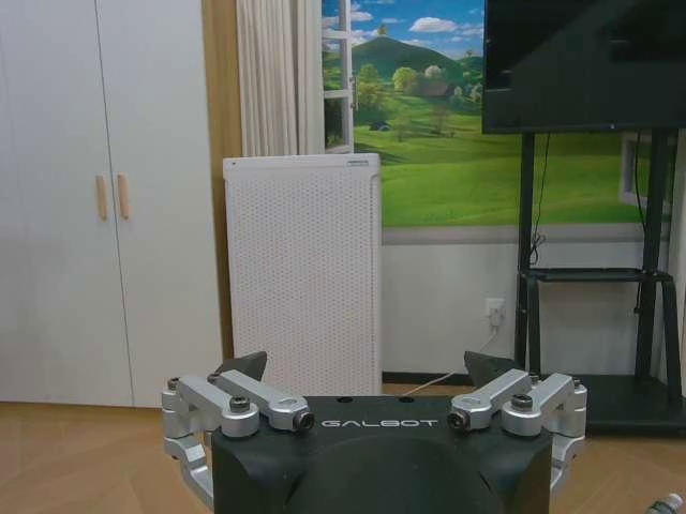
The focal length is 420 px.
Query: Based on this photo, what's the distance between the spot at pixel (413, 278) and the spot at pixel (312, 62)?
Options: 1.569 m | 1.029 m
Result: 1.029 m
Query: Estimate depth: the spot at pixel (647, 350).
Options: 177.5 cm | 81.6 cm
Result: 177.5 cm
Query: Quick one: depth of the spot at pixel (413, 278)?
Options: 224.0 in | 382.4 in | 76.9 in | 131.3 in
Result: 76.9 in
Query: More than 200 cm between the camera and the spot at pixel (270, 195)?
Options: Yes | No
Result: No
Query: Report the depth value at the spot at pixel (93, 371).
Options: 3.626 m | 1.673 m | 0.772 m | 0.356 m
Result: 1.673 m
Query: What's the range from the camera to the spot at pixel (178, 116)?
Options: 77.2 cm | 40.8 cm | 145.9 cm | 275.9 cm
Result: 145.9 cm
